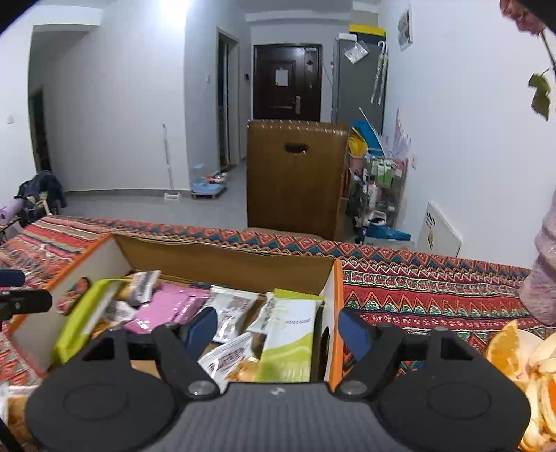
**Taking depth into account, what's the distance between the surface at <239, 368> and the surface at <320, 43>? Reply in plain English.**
Going straight from the surface at <239, 368> to the surface at <320, 43> covers 4.64 metres.

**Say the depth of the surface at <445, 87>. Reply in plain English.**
The surface at <445, 87> lies at roughly 0.87 metres from the camera.

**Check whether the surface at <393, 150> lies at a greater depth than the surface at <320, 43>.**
no

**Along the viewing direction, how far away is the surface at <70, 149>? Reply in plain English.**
The camera is separated from the surface at <70, 149> by 2.59 metres.

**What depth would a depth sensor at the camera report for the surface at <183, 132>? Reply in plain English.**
The camera is separated from the surface at <183, 132> by 2.31 metres.

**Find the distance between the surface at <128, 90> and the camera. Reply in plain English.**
Looking through the camera, the surface at <128, 90> is about 2.09 metres away.

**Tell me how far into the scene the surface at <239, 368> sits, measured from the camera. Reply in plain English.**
The distance between the lens and the surface at <239, 368> is 0.22 metres.

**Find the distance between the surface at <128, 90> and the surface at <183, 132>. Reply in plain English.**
The segment joining the surface at <128, 90> and the surface at <183, 132> has a length of 0.93 metres.

